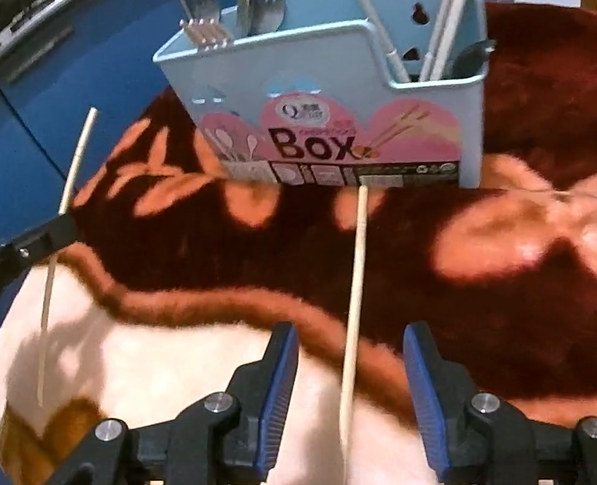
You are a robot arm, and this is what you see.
**Relative to the spot at pixel [233, 329], how far back does the spot at pixel [491, 111] sit?**
about 39 mm

**For this photo, is the spot at pixel [97, 377] or the light blue utensil box near [347, 97] closer to the camera?**
the light blue utensil box near [347, 97]

**What depth does the camera see the spot at pixel [357, 61] at?**
about 158 mm

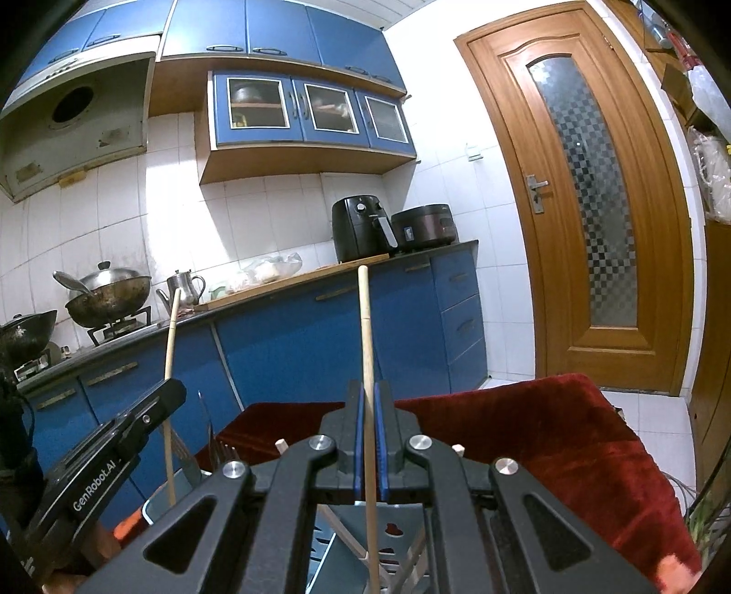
**Relative to the red cloth near [571, 439], how far back does the spot at pixel [417, 269] sit?**
about 849 mm

**For this photo, is the spot at pixel [176, 232] or the spot at pixel [399, 230] closer to the camera?**
the spot at pixel [176, 232]

**What depth does the camera see the spot at pixel [342, 178] at?**
about 1421 mm

